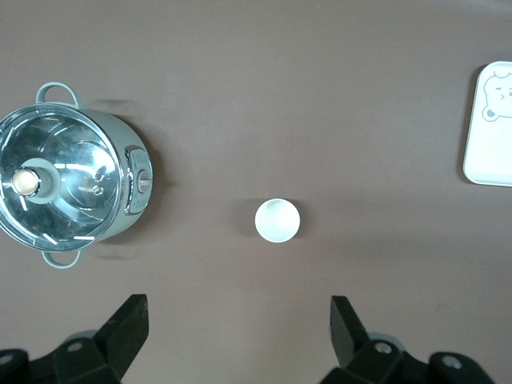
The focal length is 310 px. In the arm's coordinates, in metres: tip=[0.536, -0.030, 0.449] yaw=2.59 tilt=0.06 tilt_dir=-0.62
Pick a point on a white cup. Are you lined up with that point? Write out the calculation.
White cup: at (278, 219)
Spot straight below the gripper: (265, 213)
Offset right in the picture ≈ 0.020 m
Offset up in the picture ≈ -0.012 m
Picture right, in the arm's axes = (cos(yaw), sin(yaw)) = (cos(2.59), sin(2.59)) = (-0.852, 0.524)
Picture up, in the arm's axes = (-sin(yaw), cos(yaw)) = (-0.524, -0.852)
Move = offset right × picture right + offset up × picture up = 0.020 × (-0.852, 0.524) + (-0.012) × (-0.524, -0.852) = (-0.011, 0.021) m
Goal = tip + move = (0.536, -0.030) + (-0.011, 0.021) = (0.525, -0.009) m
Length of the move = √((-0.011)² + 0.021²) = 0.024 m
Lined up (within 0.02 m)? 0.024 ≥ 0.02, so no
